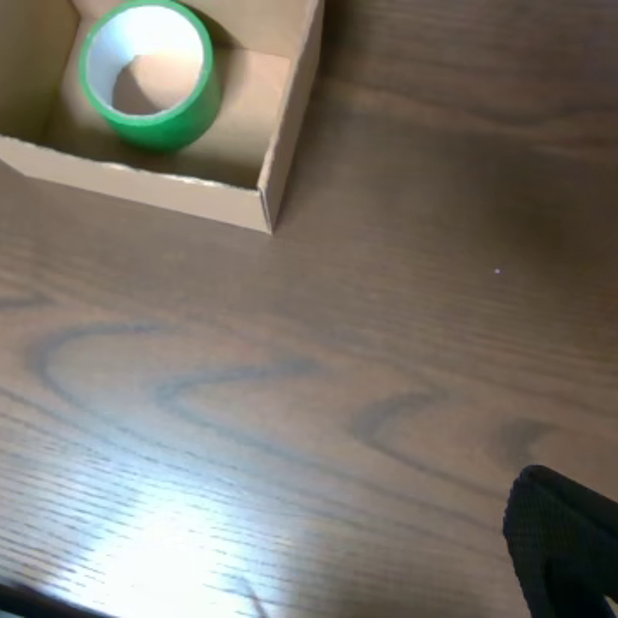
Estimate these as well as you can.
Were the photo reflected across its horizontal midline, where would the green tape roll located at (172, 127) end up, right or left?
Left.
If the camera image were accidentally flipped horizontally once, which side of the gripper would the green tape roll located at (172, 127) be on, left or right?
Right.
